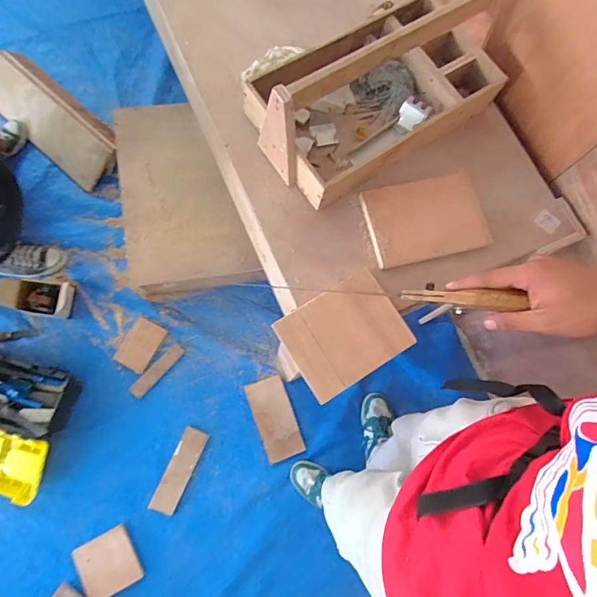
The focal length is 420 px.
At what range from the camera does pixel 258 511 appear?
1324mm

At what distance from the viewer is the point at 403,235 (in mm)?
829

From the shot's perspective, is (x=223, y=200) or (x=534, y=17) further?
(x=223, y=200)

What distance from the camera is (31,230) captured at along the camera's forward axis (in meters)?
1.512

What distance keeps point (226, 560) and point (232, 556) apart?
21 millimetres

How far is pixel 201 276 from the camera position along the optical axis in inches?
53.61

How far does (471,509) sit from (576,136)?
76.5cm

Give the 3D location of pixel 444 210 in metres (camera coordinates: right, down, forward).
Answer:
(0.298, -0.179, 0.860)

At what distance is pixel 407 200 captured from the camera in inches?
33.49

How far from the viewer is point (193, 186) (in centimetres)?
139.4

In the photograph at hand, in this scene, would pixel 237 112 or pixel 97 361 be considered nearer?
pixel 237 112

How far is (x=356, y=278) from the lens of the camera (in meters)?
0.778

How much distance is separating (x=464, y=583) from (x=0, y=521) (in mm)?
1451

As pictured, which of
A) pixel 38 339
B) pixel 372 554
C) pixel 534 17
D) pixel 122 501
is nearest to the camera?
pixel 372 554

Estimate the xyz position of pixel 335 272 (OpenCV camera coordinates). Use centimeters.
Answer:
(7.2, -5.0, 80.5)

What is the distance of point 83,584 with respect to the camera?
1.241 metres

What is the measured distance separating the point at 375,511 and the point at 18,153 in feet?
5.771

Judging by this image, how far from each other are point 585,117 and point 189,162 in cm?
109.9

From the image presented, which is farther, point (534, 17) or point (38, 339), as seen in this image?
point (38, 339)

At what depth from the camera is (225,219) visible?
138.0 centimetres

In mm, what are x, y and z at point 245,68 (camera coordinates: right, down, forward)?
(-117, -510, 936)

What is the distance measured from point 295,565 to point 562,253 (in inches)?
46.10

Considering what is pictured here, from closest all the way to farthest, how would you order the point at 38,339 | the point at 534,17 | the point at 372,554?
the point at 372,554 < the point at 534,17 < the point at 38,339
